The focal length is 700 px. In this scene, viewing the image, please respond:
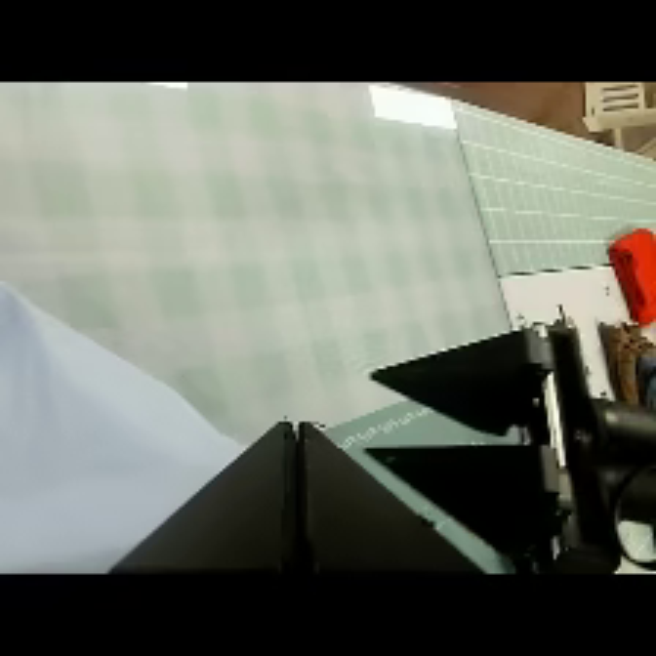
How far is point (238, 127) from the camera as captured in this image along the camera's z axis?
62.5cm

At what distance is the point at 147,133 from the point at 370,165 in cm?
30.0

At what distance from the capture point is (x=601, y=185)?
138.5cm

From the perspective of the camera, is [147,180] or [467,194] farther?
[467,194]

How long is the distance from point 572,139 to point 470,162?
1.541ft

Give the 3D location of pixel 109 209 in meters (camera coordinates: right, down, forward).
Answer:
(-0.140, -0.093, 0.502)

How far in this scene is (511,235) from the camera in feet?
3.319

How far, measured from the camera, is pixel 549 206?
1.148 m

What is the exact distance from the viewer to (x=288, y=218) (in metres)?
0.648

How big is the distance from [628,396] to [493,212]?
0.443m

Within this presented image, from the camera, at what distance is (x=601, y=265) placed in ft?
4.198

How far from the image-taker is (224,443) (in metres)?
0.529

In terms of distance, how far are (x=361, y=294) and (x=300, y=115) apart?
0.187 meters

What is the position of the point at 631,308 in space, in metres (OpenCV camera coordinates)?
(0.626, -0.059, 1.352)

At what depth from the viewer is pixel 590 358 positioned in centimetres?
112.8

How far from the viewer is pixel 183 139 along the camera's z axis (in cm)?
57.1

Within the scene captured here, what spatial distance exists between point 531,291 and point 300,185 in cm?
49.0

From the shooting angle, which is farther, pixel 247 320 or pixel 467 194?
pixel 467 194

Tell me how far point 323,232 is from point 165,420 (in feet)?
0.892

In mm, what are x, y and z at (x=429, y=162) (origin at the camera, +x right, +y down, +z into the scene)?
(154, -221, 875)

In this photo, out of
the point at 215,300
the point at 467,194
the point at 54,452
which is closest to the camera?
the point at 54,452

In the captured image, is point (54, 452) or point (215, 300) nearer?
point (54, 452)

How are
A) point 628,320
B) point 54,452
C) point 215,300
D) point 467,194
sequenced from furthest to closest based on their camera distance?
point 628,320
point 467,194
point 215,300
point 54,452
